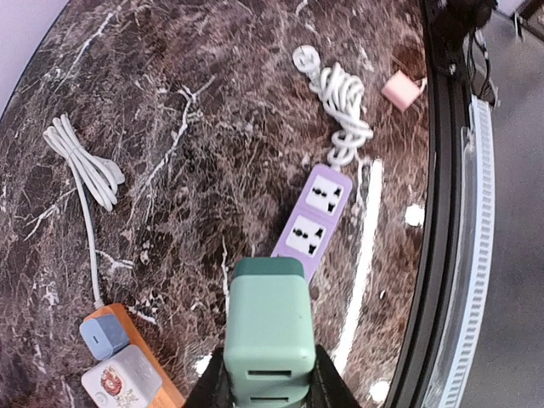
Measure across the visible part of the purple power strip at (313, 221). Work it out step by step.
Physical size: about 4.9 cm
Edge pixels: (292, 211), (333, 231)
Apparent size = sqrt((333 - 292)^2 + (231 - 211)^2) = 46 px
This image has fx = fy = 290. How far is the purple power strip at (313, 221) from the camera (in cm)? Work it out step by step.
Depth = focal length * physical size / apparent size = 290 * 4.9 / 46 = 30.9 cm
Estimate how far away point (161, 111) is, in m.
0.36
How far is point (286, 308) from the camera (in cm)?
8.6
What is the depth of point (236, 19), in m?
0.39
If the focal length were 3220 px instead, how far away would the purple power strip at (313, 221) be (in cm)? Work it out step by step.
Depth = focal length * physical size / apparent size = 3220 * 4.9 / 46 = 343.0 cm
